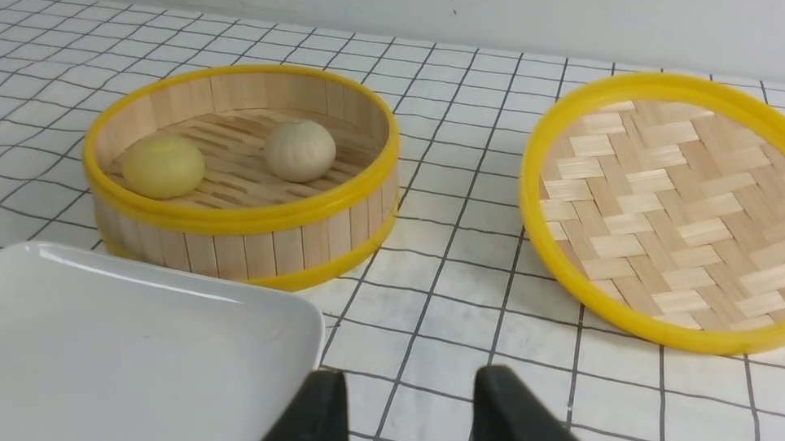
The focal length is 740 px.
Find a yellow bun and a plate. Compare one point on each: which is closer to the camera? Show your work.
Yellow bun: pixel (163, 162), depth ~ 51.5 cm
Plate: pixel (87, 383), depth ~ 41.7 cm
Comparison: 41.7 < 51.5
Closer: plate
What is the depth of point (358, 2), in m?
0.847
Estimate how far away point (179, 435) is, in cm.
38.7
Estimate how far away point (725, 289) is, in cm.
47.5
